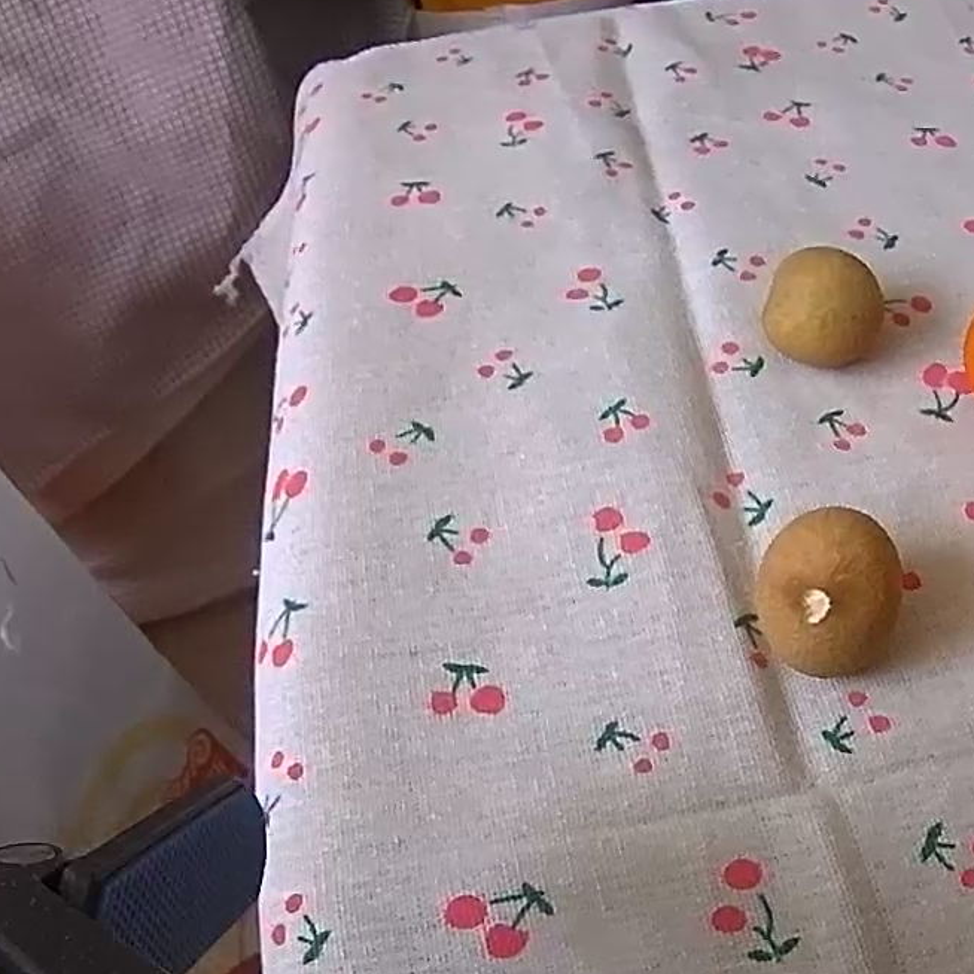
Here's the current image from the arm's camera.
Suppose a toy car drives from the brown fruit near (828, 574) straight to the photo's right side. Does it have to cross the middle of the photo? Answer: No.
For someone looking through this camera's viewfinder, is the brown fruit near (828, 574) on their left or right? Answer: Right.
